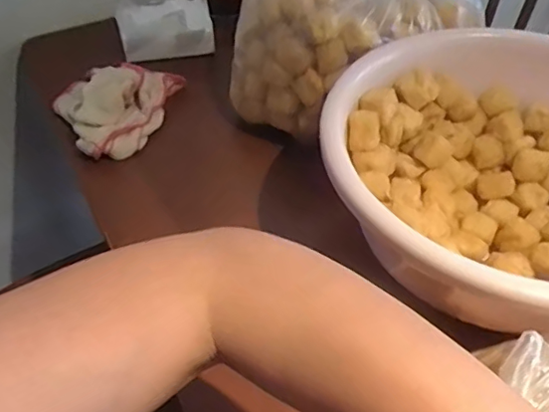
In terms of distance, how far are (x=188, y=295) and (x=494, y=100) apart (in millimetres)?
467

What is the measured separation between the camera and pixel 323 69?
57.9 cm

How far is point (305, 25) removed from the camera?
1.872ft

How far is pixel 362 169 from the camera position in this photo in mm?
513

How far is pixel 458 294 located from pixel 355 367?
22.4cm

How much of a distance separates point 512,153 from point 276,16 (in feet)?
0.901

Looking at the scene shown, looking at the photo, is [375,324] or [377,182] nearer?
[375,324]

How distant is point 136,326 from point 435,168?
0.389 metres

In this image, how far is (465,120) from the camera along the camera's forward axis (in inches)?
23.58

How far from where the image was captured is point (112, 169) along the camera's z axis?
0.656 m

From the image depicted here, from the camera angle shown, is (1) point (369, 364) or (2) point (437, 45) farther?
(2) point (437, 45)

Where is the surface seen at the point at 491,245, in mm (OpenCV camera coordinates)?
(205, 37, 528)

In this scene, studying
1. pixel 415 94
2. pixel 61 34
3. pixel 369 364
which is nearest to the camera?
pixel 369 364

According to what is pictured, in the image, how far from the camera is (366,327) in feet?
0.775

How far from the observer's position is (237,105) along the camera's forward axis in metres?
0.647

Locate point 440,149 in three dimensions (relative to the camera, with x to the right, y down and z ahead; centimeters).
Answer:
(15.9, -5.4, 53.7)

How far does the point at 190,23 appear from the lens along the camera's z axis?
2.290 ft

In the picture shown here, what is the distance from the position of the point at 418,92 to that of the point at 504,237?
6.36 inches

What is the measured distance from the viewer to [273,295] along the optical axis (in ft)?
0.796

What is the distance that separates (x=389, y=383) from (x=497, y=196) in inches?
15.01

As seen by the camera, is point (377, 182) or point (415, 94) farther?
point (415, 94)

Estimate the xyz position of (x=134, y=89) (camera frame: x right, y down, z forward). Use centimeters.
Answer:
(-16.9, -14.1, 67.6)

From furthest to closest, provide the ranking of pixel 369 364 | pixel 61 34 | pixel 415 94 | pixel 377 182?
pixel 61 34 → pixel 415 94 → pixel 377 182 → pixel 369 364
